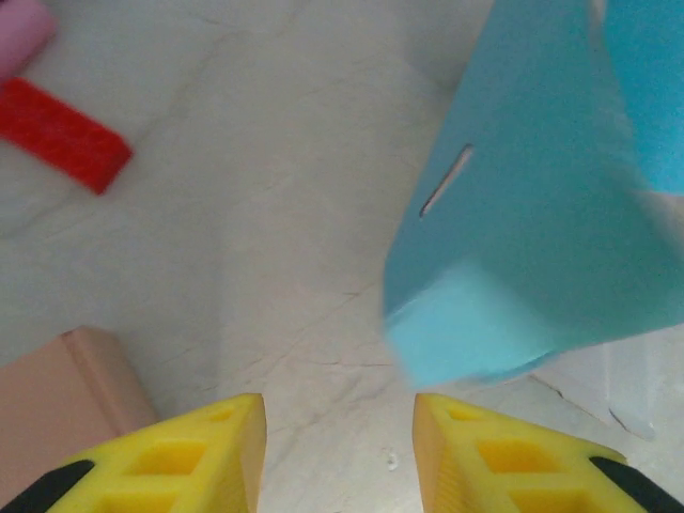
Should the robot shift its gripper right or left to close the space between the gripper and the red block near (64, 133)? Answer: left
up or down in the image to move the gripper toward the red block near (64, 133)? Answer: up
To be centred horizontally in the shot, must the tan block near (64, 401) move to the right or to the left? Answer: right
